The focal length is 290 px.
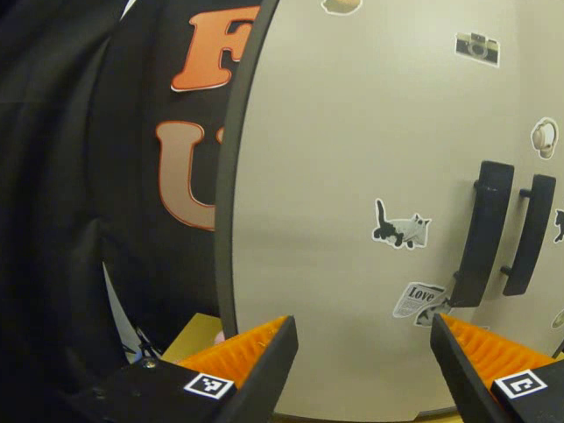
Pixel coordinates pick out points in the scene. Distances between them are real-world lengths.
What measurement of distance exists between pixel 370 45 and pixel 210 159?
0.55 m

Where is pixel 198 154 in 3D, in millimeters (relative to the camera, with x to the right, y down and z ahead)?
(-219, -154, 680)

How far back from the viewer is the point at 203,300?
0.77m

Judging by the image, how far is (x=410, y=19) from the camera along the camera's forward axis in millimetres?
173

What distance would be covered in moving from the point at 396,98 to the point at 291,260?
0.585 ft

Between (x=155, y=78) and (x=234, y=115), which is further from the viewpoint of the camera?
(x=155, y=78)

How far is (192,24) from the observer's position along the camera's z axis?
2.093 ft

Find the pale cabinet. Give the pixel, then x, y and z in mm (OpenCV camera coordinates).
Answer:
(366, 153), at (65, -52, 208)

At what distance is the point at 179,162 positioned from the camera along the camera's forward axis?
691 mm

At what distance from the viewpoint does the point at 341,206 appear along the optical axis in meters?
0.22

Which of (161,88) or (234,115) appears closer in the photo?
(234,115)

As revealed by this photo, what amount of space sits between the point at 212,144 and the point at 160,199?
0.728ft

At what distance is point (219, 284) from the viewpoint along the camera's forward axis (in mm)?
261

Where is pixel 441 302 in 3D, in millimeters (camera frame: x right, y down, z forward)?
(145, 105, 225)

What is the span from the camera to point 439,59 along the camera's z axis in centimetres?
17.7

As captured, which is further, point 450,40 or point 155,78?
point 155,78

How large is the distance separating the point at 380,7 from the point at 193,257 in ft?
2.42

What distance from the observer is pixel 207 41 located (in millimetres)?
638
